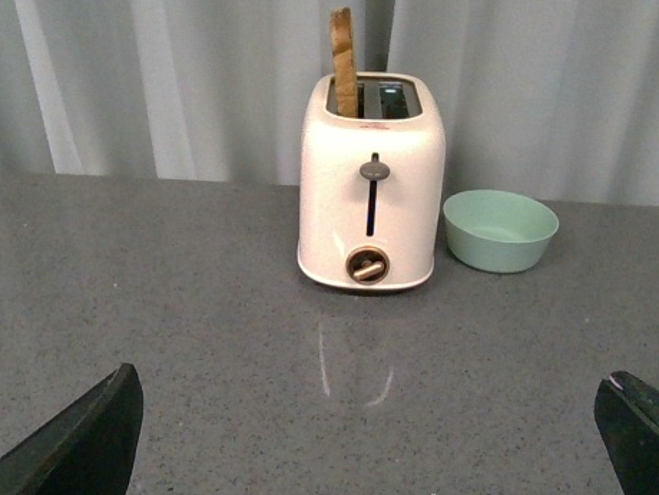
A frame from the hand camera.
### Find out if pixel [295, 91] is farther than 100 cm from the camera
No

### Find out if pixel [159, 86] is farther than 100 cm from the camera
No

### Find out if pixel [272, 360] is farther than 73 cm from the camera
No

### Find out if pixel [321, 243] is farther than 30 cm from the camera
Yes

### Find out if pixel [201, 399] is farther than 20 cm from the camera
Yes

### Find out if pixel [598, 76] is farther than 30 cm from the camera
Yes

